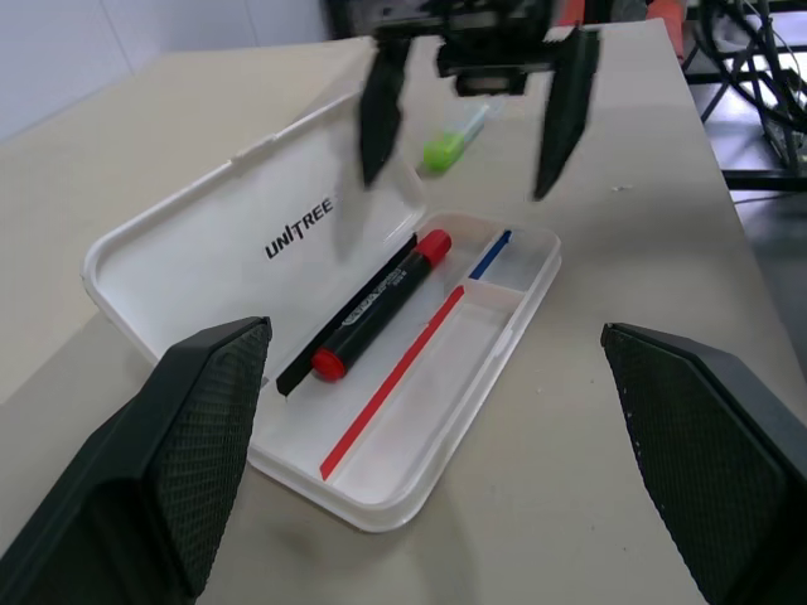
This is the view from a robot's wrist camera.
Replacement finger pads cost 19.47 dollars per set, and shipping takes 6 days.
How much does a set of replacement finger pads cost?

19.47 dollars

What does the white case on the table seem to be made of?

Plastic

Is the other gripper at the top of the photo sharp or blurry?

Blurry

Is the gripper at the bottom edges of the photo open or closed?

The gripper is open.

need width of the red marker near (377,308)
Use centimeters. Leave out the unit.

1.8

